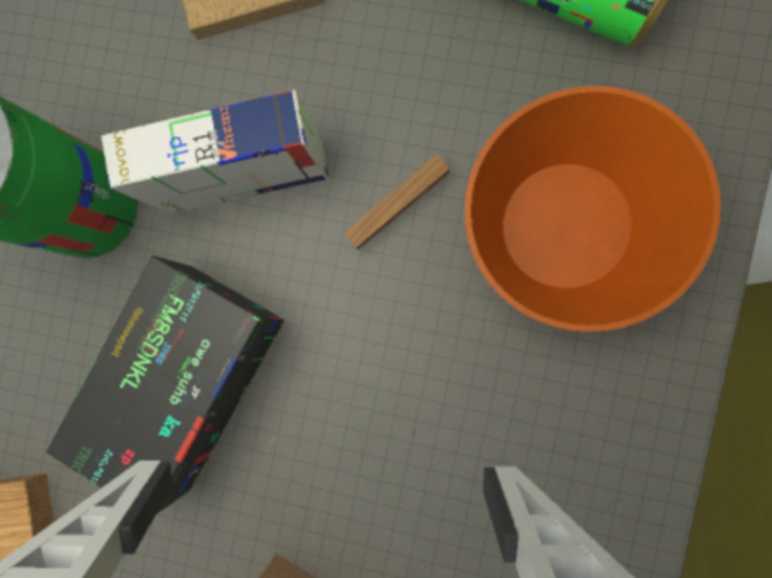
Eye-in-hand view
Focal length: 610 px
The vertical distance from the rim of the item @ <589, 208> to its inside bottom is 4.9 centimetres.
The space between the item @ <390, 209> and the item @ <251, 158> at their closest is 3.3 centimetres.
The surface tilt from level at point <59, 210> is 90 deg.
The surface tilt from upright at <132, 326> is 90 deg.
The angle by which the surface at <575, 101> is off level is 66 deg.
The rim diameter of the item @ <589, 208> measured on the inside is 11.2 centimetres.
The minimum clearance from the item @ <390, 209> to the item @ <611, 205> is 2.8 centimetres.
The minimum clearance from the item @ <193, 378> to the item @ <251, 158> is 3.4 centimetres.
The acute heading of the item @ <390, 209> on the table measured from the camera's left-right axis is 39 deg.
